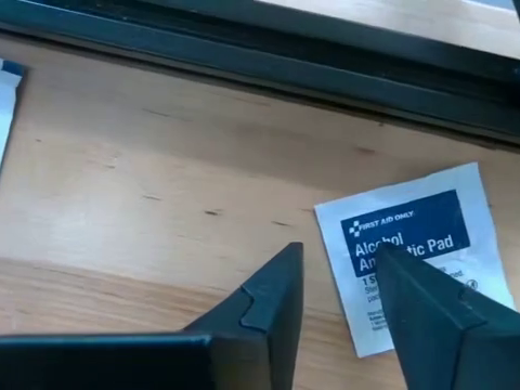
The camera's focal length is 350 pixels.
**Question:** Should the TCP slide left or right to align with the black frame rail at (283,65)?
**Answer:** left

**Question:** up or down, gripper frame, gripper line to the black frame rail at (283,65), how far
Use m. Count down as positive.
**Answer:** -0.055

